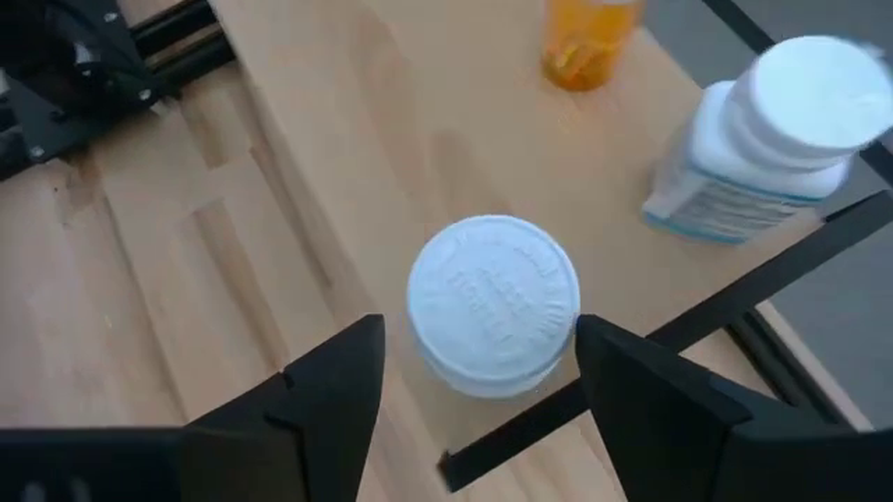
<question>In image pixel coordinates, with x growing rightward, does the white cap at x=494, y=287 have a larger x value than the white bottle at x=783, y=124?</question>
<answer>no</answer>
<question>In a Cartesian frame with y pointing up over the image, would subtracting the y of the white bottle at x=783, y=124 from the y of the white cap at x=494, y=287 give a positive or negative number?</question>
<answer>negative</answer>
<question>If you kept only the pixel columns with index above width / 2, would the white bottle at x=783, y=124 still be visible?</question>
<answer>yes</answer>
